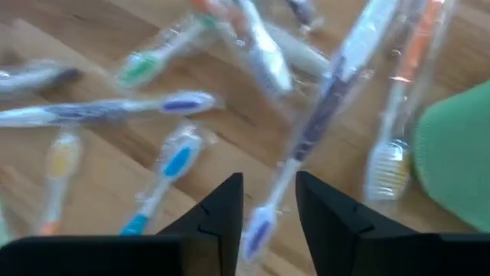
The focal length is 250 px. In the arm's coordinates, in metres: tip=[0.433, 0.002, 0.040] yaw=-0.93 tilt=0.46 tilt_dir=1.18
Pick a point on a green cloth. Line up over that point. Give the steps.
Green cloth: at (452, 139)
Spot straight below the gripper: (284, 171)
Gap right in the image ≈ 0.084 m
Gap up in the image ≈ 0.019 m
Image right, in the arm's axes = (cos(yaw), sin(yaw)) = (cos(-0.93), sin(-0.93)) = (0.598, -0.802)
Image up, in the arm's axes = (-sin(yaw), cos(yaw)) = (0.802, 0.598)
Move = gap right × image right + gap up × image up = 0.084 × (0.598, -0.802) + 0.019 × (0.802, 0.598) = (0.065, -0.056) m
Target = tip + move = (0.433, 0.002) + (0.065, -0.056) = (0.498, -0.054) m
Distance to move = √(0.065² + (-0.056)²) = 0.086 m
Lined up before the move (within 0.02 m)? 0.086 ≥ 0.02, so no
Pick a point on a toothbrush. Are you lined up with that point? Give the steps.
Toothbrush: at (186, 103)
Spot straight below the gripper: (284, 171)
Gap right in the image ≈ -0.055 m
Gap up in the image ≈ 0.040 m
Image right, in the arm's axes = (cos(yaw), sin(yaw)) = (cos(-0.93), sin(-0.93)) = (0.598, -0.802)
Image up, in the arm's axes = (-sin(yaw), cos(yaw)) = (0.802, 0.598)
Move = gap right × image right + gap up × image up = -0.055 × (0.598, -0.802) + 0.040 × (0.802, 0.598) = (-0.001, 0.068) m
Target = tip + move = (0.433, 0.002) + (-0.001, 0.068) = (0.432, 0.070) m
Distance to move = √((-0.001)² + 0.068²) = 0.068 m
Lined up (within 0.02 m)? 0.068 ≥ 0.02, so no
